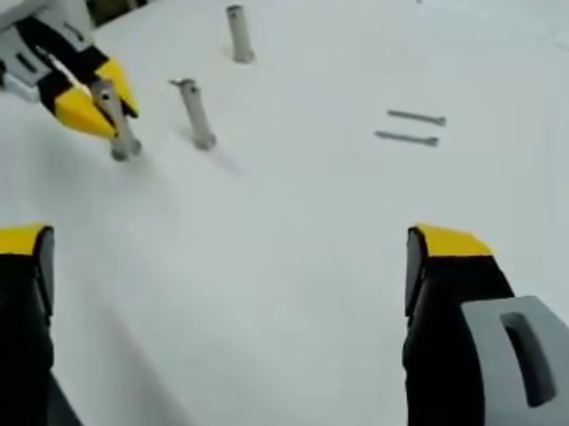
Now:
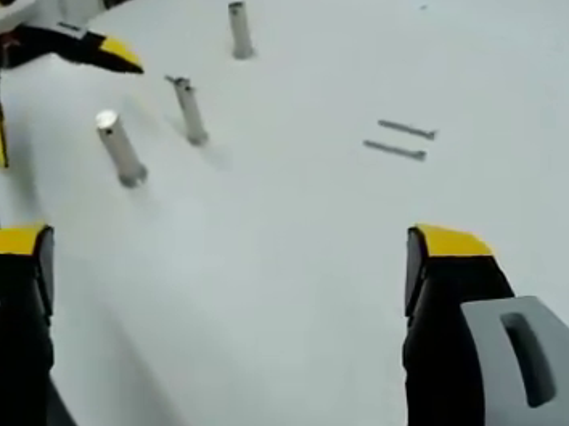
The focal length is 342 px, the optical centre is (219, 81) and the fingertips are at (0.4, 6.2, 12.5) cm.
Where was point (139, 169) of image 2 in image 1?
[143, 172]
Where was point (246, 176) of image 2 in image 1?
[256, 175]
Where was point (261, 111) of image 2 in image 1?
[266, 111]
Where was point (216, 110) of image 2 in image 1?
[220, 115]
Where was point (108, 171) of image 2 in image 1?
[112, 173]
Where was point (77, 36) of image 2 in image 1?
[79, 47]
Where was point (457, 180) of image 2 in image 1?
[470, 164]
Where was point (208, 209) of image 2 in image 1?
[218, 210]
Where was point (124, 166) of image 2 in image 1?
[129, 169]
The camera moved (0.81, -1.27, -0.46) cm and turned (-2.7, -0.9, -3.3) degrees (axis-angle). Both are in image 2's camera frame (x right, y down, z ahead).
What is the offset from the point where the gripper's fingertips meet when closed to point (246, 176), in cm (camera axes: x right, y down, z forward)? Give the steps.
In image 1: (256, 175)
Lens distortion: small
Without the rotation = (256, 175) rotated by (2.7, 0.9, 3.3) degrees = (256, 160)
Parallax in y = 160 - 176 = -16 px
Pixels from centre = 160 - 81 = 79 px
Depth = (focal length * move down - pixels from centre * move ahead) / parallax = (342 * (-1.27) - 79 * (-0.46)) / (-16) = (-434.34 - (-36.34)) / (-16) = -398 / (-16) = 24.9 cm
Right of the camera: about 2.1 cm
Down from the camera: about 7.1 cm
Offset = (right, down, depth) - fingertips = (2.1, 7.1, 24.9) - (0.4, 6.2, 12.5) = (1.7, 0.9, 12.4) cm
If I closed now, would that point be between the fingertips? no
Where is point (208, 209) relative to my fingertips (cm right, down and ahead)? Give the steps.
In image 1: (218, 210)
Lens distortion: small
Without the rotation = (218, 210) rotated by (2.7, 0.9, 3.3) degrees = (216, 192)
Parallax in y = 192 - 209 = -17 px
Pixels from centre = 192 - 81 = 111 px
Depth = (focal length * move down - pixels from centre * move ahead) / parallax = (342 * (-1.27) - 111 * (-0.46)) / (-17) = (-434.34 - (-51.06)) / (-17) = -383.28 / (-17) = 22.5 cm
Right of the camera: about -0.8 cm
Down from the camera: about 8.9 cm
Offset = (right, down, depth) - fingertips = (-0.8, 8.9, 22.5) - (0.4, 6.2, 12.5) = (-1.2, 2.7, 10.0) cm
If I closed now, would that point be between the fingertips? no
